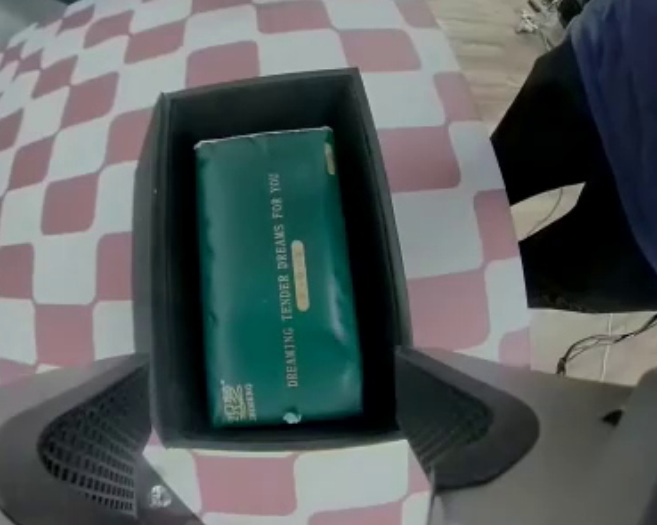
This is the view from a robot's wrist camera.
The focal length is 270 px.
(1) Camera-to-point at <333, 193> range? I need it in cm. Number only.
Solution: 13.1
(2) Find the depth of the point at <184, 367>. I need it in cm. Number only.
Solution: 12.1
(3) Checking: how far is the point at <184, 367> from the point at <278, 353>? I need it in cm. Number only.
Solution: 5.0
